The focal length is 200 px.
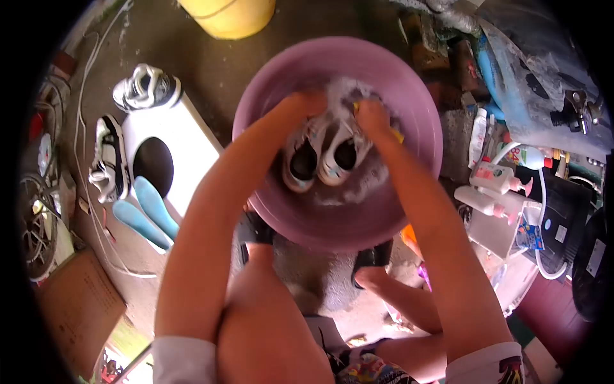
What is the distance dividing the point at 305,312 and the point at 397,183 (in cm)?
66.3

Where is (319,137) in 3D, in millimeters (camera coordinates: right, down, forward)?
(1, -147, 452)

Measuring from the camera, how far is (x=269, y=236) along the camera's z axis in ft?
1.703

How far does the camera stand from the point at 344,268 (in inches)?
26.26

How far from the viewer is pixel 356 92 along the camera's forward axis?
458mm

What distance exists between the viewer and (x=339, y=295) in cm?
71.7

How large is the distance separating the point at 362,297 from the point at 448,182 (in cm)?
56.7

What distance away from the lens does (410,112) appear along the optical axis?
425mm

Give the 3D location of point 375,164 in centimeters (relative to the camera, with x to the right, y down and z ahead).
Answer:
(15.5, -9.8, 53.1)

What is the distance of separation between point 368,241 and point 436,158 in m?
0.262

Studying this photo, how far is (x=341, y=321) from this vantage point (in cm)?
79.2

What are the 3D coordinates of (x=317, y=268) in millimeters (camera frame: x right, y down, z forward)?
(-9, 240, 649)

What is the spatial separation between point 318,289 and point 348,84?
27.08 inches

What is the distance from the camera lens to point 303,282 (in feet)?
2.173

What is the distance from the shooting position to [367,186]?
0.545m

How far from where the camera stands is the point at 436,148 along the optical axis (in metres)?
0.411

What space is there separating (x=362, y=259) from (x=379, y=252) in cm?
8.4
